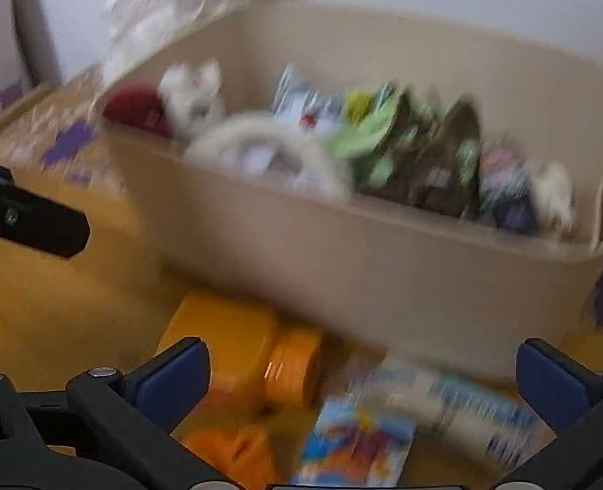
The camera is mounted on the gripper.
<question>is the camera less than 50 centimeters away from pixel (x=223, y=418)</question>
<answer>yes</answer>
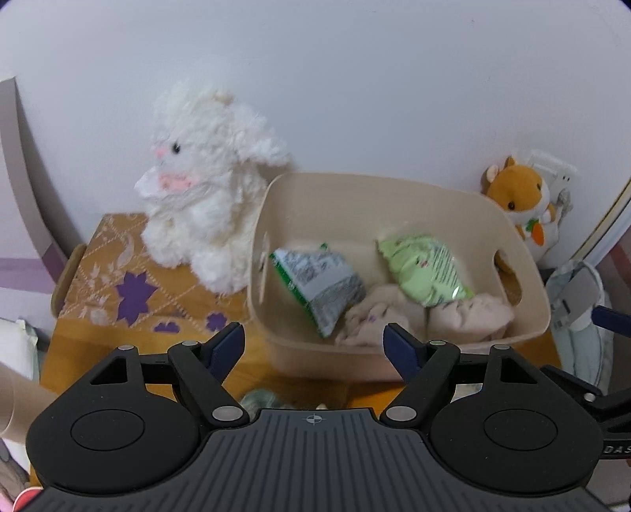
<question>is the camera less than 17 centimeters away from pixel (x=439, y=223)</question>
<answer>no</answer>
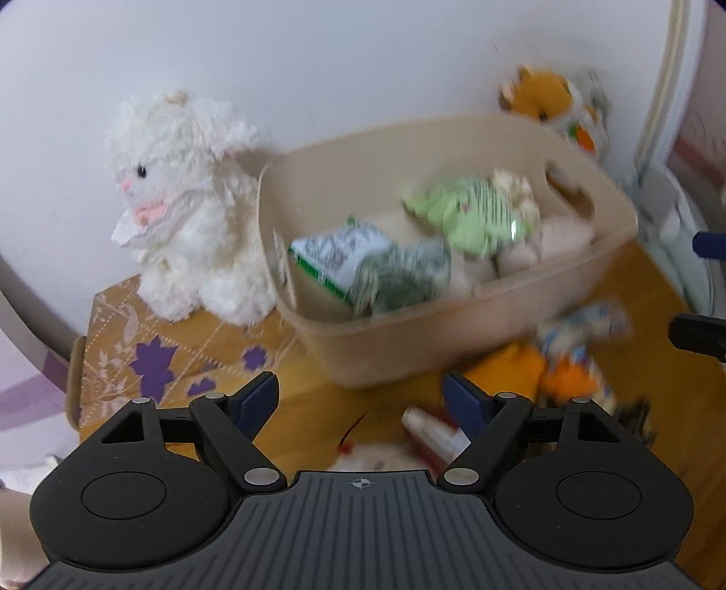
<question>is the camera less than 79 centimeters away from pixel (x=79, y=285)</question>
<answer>yes</answer>
